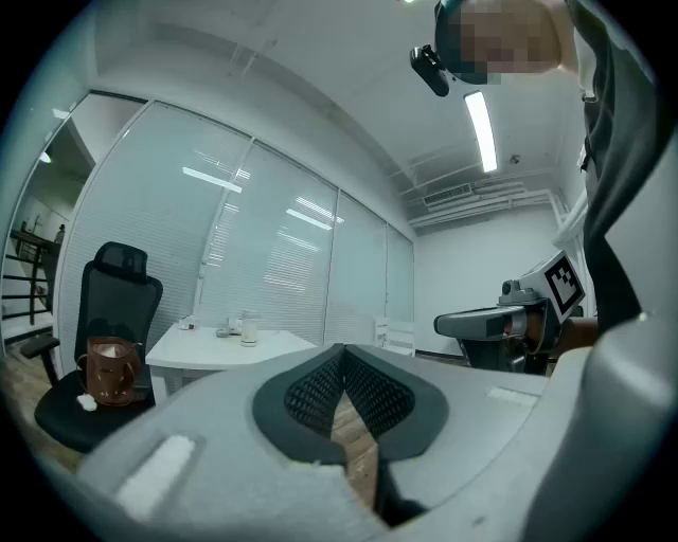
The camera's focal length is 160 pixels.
### Tell me whether point (432, 254) is closer to the camera than point (239, 187). Yes or no?
no

### Work out whether point (442, 278) or point (367, 127) is the more distant one.
Farther: point (442, 278)

### Please identify which of point (250, 282) and point (458, 201) is nearest the camera.
It looks like point (250, 282) is nearer.

### Is point (463, 283) at less than 1.2 metres from the camera? Yes or no?
no

### How far from point (432, 254) is point (442, 278)?
I'd say 0.55 metres.

